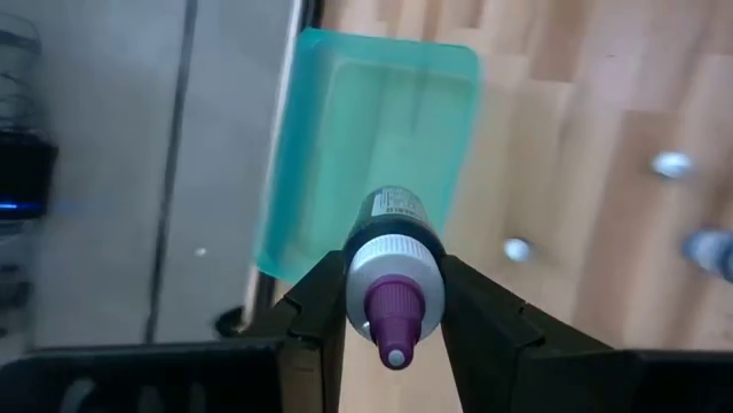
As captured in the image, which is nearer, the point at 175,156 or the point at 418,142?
the point at 418,142

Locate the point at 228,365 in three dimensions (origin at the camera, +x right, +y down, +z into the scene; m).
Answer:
(-0.014, 0.015, 0.036)

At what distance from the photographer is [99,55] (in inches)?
76.26

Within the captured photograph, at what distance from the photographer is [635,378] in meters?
0.038

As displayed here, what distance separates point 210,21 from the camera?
1601mm

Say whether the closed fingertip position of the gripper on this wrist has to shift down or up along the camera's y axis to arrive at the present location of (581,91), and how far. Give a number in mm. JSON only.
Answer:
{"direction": "up", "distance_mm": 123}

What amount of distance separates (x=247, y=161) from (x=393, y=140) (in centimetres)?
127.1

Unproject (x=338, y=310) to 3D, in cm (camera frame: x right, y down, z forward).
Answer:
(-0.7, 2.3, 8.4)

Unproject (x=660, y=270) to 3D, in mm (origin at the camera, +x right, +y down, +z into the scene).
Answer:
(242, 50, 305)

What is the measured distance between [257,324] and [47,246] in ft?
9.436

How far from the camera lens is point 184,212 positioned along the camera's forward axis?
5.632ft

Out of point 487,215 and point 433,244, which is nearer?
point 433,244

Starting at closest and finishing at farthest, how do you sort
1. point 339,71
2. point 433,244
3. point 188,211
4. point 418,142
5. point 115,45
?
point 433,244 → point 418,142 → point 339,71 → point 188,211 → point 115,45

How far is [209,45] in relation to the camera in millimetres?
1610

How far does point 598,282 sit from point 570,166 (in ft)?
0.344

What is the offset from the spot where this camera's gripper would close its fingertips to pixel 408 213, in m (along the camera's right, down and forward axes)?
(0.002, -0.018, 0.003)

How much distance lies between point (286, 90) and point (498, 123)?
9.50 inches

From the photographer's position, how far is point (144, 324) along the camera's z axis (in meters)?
1.871

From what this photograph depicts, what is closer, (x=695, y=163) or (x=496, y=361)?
(x=496, y=361)

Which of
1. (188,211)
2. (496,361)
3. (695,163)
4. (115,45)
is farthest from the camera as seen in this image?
(115,45)

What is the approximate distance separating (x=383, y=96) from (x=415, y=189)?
0.108m

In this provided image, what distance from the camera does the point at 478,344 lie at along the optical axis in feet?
0.257

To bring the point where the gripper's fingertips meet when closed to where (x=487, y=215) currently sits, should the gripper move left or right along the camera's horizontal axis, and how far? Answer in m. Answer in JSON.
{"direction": "right", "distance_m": 0.105}

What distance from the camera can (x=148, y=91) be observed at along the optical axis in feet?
5.865

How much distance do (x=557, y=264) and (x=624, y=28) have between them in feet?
0.687

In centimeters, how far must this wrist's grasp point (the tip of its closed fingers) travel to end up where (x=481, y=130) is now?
28.8

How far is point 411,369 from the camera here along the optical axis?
401 millimetres
